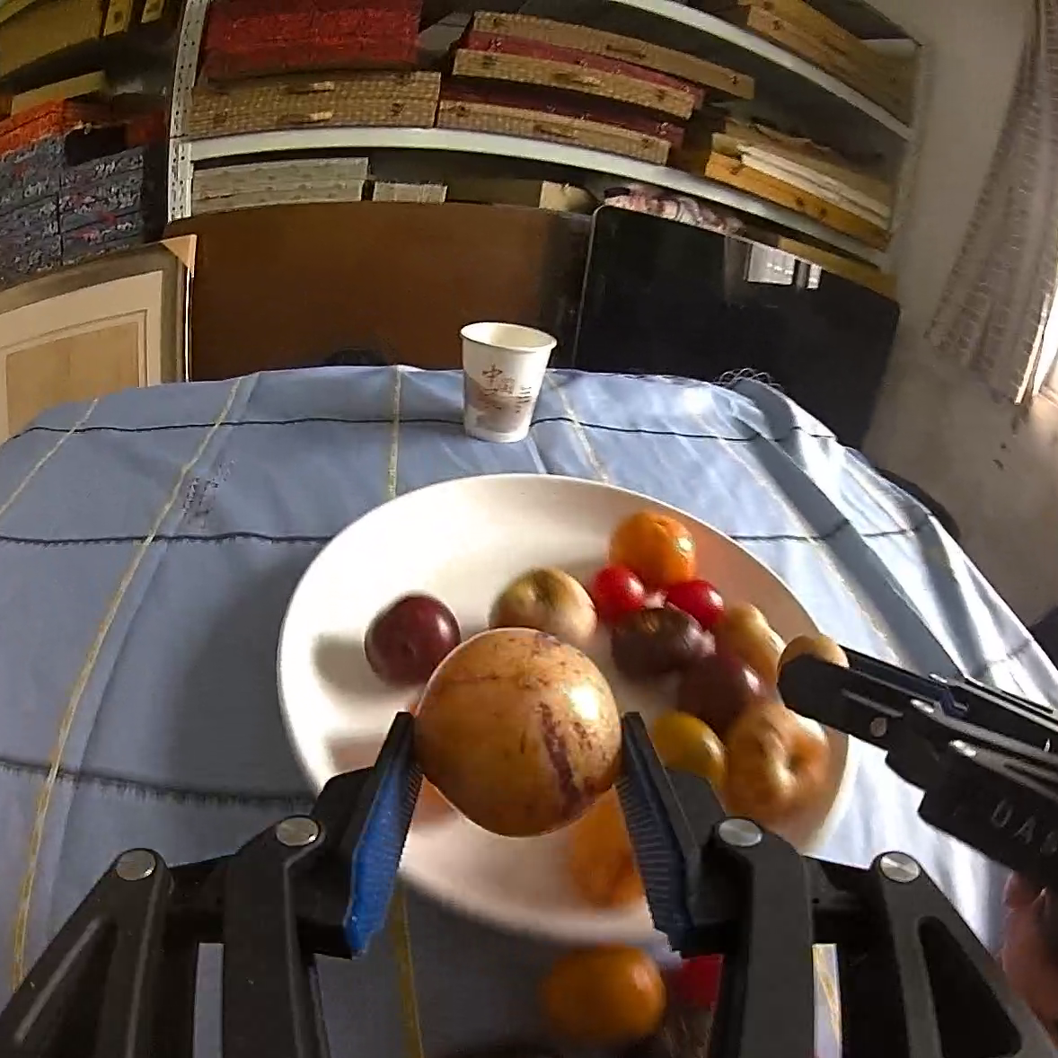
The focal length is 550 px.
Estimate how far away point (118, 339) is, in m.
0.872
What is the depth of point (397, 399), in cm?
47.0
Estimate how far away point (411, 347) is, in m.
1.144
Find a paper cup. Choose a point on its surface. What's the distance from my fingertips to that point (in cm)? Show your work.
Where the fingertips would meet: at (515, 736), depth ~ 13.1 cm
Paper cup: at (505, 383), depth ~ 39.9 cm
Forward = object depth - fingertip depth = 39.9 - 13.1 = 26.8 cm
Right of the fingertips ~ -0.8 cm
Down from the fingertips ~ -19.4 cm
Distance = sqrt(forward**2 + right**2 + down**2) = sqrt(26.8**2 + (-0.8)**2 + (-19.4)**2) = 33.1 cm
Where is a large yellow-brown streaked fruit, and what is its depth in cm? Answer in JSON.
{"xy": [521, 728], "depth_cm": 9.8}
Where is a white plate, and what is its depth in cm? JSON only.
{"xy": [364, 576], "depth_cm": 26.0}
